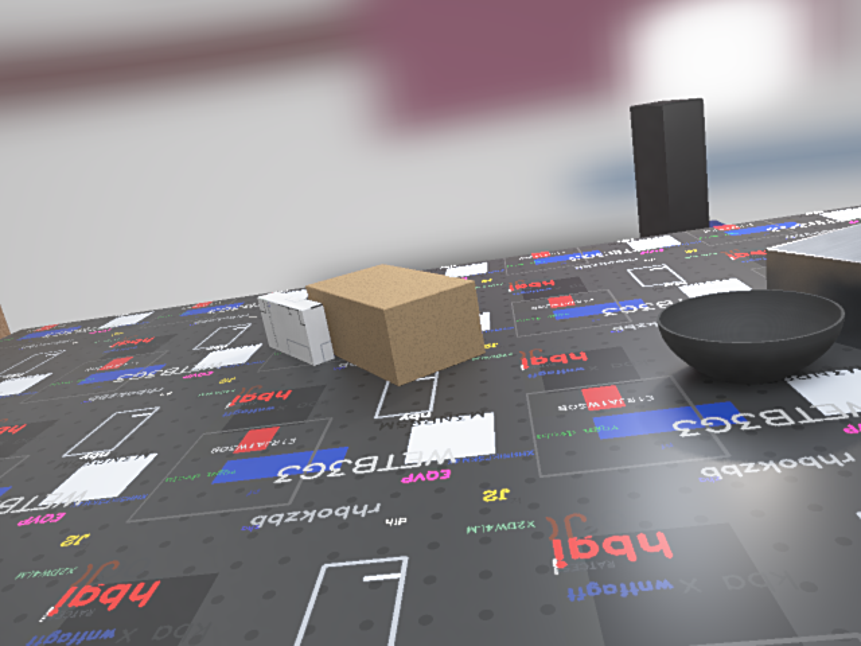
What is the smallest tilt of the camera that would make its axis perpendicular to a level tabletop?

74 deg

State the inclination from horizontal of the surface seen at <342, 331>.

90 deg

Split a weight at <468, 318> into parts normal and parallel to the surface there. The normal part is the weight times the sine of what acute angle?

0 deg

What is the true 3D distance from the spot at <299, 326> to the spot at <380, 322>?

135 millimetres

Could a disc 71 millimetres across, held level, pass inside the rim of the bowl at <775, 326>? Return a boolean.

True

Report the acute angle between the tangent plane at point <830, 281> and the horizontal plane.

90 deg

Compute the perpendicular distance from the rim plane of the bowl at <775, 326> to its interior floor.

38 millimetres

